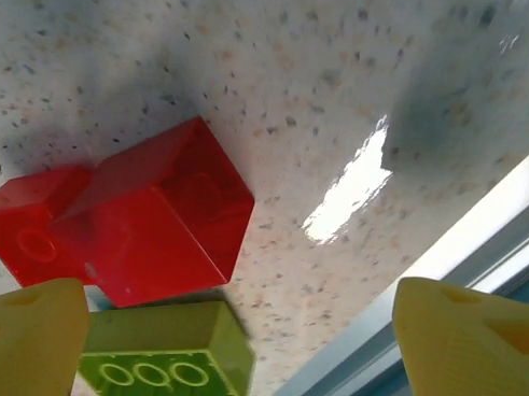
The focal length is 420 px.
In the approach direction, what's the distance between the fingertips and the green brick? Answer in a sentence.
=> Ignoring sideways offset, the green brick is ahead of the fingertips along the tool axis by 0.022 meters.
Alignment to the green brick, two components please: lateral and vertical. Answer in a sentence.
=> The gripper is lined up with the green brick once it moves 0.016 meters to the left and 0.047 meters down.
